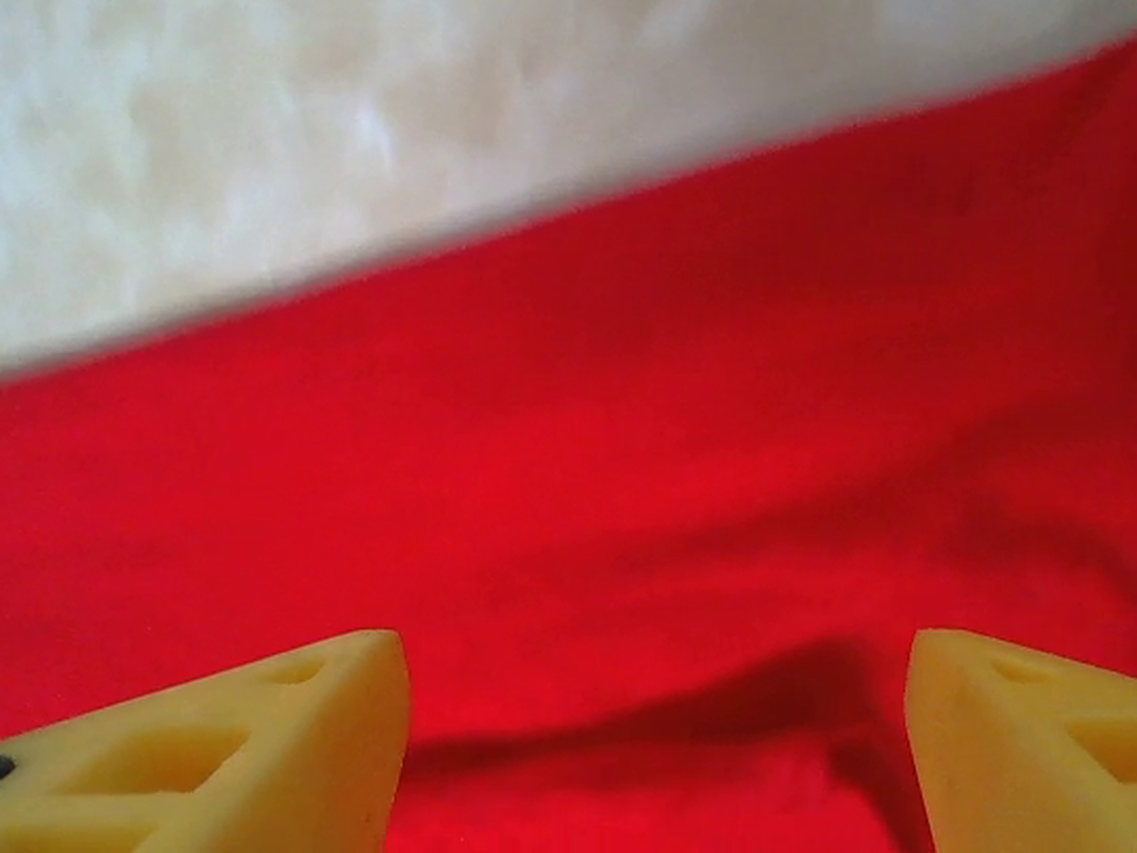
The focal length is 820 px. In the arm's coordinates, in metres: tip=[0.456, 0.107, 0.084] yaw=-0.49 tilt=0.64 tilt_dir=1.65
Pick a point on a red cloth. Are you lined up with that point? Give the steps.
Red cloth: at (660, 455)
Where the gripper would land if it went straight down: (786, 570)
Gap right in the picture ≈ -0.025 m
Gap up in the picture ≈ 0.022 m
Picture right, in the arm's axes = (cos(yaw), sin(yaw)) = (cos(-0.49), sin(-0.49)) = (0.882, -0.471)
Picture up, in the arm's axes = (-sin(yaw), cos(yaw)) = (0.471, 0.882)
Move = gap right · picture right + gap up · picture up = -0.025 · (0.882, -0.471) + 0.022 · (0.471, 0.882) = (-0.012, 0.031) m
Goal = tip + move = (0.456, 0.107) + (-0.012, 0.031) = (0.444, 0.138) m
Length of the move = √((-0.012)² + 0.031²) = 0.033 m
Lined up (within 0.02 m)? 0.033 ≥ 0.02, so no
